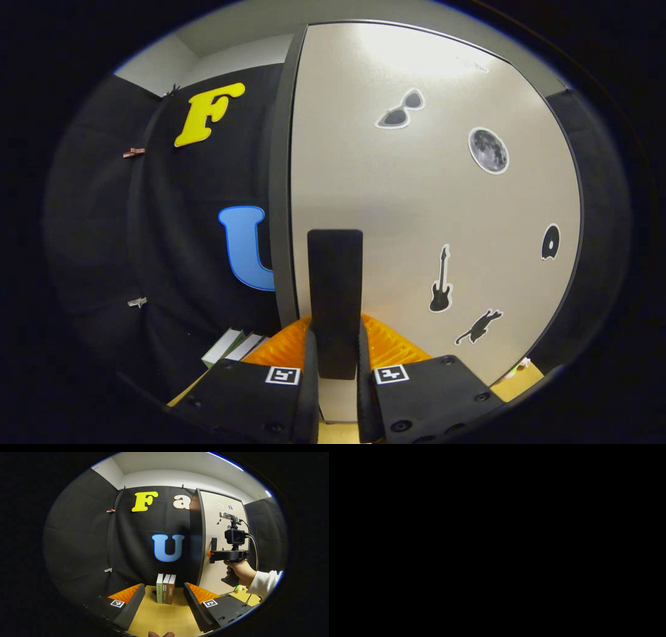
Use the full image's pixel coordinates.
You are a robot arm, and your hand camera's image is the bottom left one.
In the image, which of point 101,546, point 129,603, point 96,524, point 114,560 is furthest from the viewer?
point 114,560

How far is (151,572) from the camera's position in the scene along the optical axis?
84.4 centimetres

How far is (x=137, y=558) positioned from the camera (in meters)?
0.81

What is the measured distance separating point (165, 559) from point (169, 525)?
0.39 m

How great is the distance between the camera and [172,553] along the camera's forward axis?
840mm

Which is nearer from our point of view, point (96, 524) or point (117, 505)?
point (96, 524)

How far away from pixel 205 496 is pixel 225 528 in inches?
9.89

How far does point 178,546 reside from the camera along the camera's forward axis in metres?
0.83

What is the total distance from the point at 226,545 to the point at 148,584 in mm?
884

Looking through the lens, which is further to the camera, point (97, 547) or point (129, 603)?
point (97, 547)

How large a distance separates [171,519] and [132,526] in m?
0.43

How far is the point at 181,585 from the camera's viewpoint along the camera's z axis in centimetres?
84.4

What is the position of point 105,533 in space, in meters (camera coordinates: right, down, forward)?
(-0.607, -0.136, 0.694)

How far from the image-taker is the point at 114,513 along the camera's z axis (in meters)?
0.76

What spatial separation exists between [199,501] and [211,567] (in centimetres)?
44.2

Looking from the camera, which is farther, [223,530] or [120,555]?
[120,555]

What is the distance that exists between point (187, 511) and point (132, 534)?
2.149 feet

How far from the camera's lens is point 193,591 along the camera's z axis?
109mm

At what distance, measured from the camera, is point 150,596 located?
0.61 metres

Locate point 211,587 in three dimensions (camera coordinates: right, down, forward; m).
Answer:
(0.312, 0.313, 0.397)

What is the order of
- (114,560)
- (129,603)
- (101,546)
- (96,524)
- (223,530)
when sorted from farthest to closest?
1. (114,560)
2. (101,546)
3. (96,524)
4. (223,530)
5. (129,603)

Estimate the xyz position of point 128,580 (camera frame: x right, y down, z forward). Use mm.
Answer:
(-404, 459, 807)

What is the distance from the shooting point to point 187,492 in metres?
0.81
